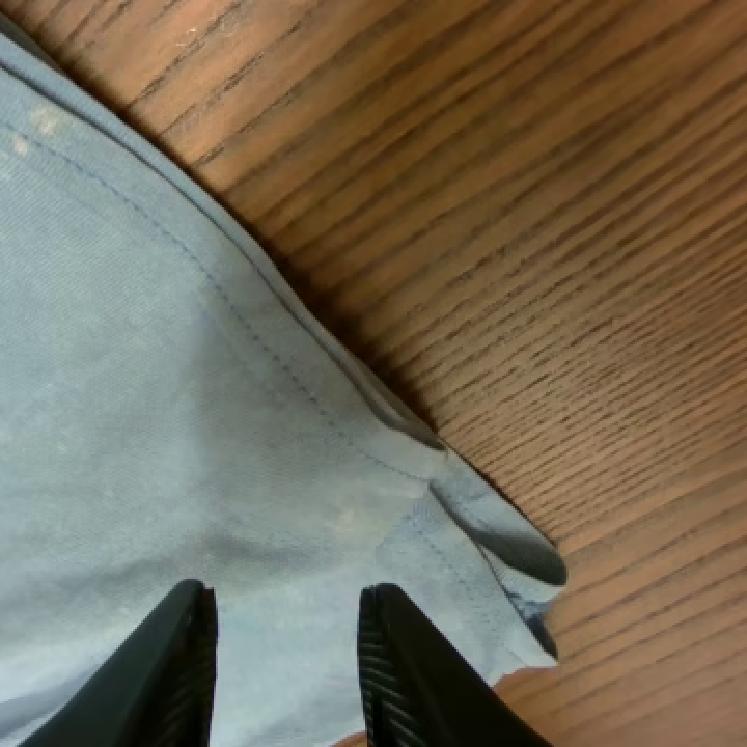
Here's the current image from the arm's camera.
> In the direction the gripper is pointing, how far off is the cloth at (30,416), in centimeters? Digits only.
8.2
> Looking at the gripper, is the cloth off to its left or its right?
left
